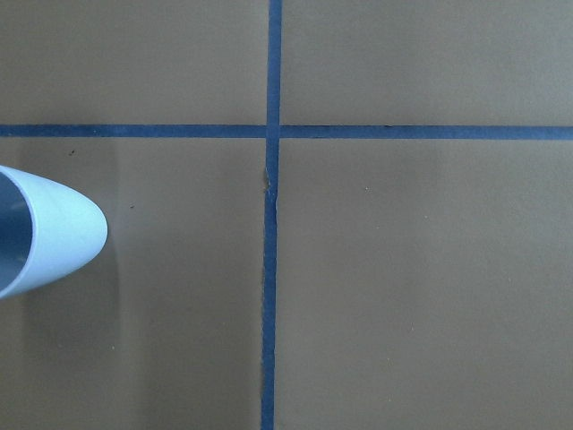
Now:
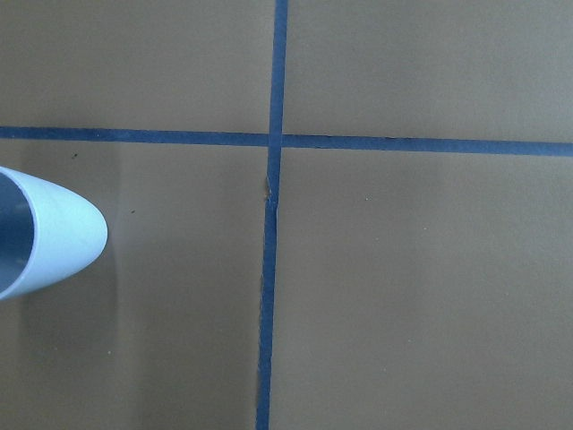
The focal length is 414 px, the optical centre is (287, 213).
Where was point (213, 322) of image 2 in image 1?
[215, 316]
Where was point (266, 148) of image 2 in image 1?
[264, 139]
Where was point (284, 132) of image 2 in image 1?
[281, 123]
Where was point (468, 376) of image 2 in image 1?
[472, 363]
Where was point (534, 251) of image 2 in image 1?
[536, 236]
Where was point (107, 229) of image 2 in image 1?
[107, 225]
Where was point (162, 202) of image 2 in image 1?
[161, 196]
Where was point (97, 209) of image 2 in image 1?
[96, 205]
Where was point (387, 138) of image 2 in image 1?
[385, 126]
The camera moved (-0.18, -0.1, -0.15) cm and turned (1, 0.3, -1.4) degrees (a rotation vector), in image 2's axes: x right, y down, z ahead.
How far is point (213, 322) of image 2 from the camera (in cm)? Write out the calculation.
Match in image 1: (215, 316)
Lens distortion: small
Without the rotation = (215, 316) rotated by (-1, -0.3, 1.4) degrees = (210, 322)
Disparity in x = 210 - 213 = -3 px, too small to triangulate
Estimated depth ≈ 32.3 cm
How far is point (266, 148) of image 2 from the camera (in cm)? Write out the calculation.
Match in image 1: (264, 139)
Lens distortion: small
Without the rotation = (264, 139) rotated by (-1, -0.3, 1.4) degrees = (264, 146)
Disparity in x = 264 - 266 = -2 px, too small to triangulate
Estimated depth ≈ 32.3 cm
